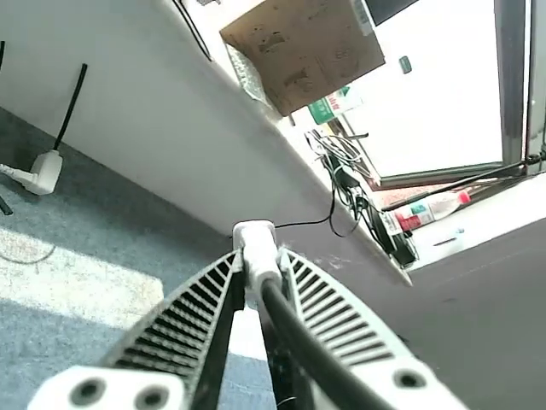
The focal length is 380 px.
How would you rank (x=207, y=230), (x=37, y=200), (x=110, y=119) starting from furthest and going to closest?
(x=207, y=230)
(x=110, y=119)
(x=37, y=200)

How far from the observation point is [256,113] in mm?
554

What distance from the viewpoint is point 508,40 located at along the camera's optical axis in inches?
36.56

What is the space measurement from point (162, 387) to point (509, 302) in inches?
66.61

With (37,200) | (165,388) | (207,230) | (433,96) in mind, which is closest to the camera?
(165,388)

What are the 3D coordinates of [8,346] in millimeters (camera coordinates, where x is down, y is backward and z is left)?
(129, -350, 241)

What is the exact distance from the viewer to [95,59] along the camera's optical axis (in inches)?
17.93

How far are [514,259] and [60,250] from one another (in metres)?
1.407

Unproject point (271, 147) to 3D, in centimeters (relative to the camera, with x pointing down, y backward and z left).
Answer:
(-9.2, -61.8, 0.2)

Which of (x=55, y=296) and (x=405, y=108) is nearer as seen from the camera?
(x=55, y=296)

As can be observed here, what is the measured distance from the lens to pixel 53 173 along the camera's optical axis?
0.446 meters

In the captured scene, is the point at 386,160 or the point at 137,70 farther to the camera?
the point at 386,160

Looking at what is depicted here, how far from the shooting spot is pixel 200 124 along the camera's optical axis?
556mm

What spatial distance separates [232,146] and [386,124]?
720 millimetres

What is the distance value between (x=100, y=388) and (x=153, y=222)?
21.50 inches

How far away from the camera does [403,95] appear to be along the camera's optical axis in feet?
3.567

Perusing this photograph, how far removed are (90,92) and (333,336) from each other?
0.500 m

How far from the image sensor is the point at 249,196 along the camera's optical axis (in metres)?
0.722

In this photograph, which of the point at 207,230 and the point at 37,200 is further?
the point at 207,230

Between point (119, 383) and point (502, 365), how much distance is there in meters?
1.910

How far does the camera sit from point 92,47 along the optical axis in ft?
1.454

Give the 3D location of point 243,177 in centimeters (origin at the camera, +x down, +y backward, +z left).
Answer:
(-4.8, -67.0, 5.1)

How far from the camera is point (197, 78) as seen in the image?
495 millimetres
